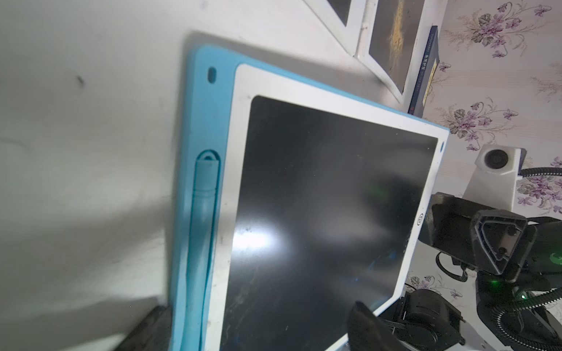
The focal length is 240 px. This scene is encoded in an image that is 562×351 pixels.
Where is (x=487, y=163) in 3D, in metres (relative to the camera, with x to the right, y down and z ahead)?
(0.257, -0.014, 0.333)

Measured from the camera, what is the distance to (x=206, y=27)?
0.071 m

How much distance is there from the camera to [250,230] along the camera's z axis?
10.1cm

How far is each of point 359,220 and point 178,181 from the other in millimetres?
135

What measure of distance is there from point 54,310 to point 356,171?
0.478 ft

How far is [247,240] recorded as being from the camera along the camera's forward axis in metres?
0.101

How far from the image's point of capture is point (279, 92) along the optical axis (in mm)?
93

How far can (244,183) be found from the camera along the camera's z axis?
0.304 ft

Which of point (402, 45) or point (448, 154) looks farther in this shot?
point (448, 154)

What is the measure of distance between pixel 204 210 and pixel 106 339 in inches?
1.80

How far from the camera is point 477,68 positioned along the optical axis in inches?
26.25

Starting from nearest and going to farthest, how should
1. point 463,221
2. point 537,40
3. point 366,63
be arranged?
point 366,63, point 463,221, point 537,40

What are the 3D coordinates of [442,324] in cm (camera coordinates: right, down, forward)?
(25.8, 22.5, 41.9)

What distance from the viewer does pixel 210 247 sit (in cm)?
8.8

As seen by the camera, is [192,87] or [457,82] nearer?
[192,87]

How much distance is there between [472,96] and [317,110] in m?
0.751

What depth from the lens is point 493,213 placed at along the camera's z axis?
0.298 m

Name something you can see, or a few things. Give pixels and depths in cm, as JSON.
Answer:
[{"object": "drawing tablet", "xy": [323, 207], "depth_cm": 13.9}, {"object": "blue stylus", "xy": [203, 226], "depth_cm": 8.4}]
